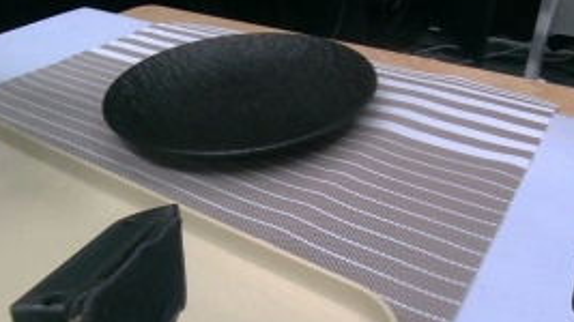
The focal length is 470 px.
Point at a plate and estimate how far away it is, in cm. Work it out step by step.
Position in the image: (259, 93)
Opposite edges: (103, 105), (375, 84)
Span in the image = √((375 − 103)² + (105 − 84)²) = 273 px
Physical span ≈ 20.2 cm
Distance from the camera = focal length × physical span ÷ span in the image = 470 × 20.2 ÷ 273 = 34.8 cm
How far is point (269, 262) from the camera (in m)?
0.23
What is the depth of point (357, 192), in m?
0.29
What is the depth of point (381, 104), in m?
0.37
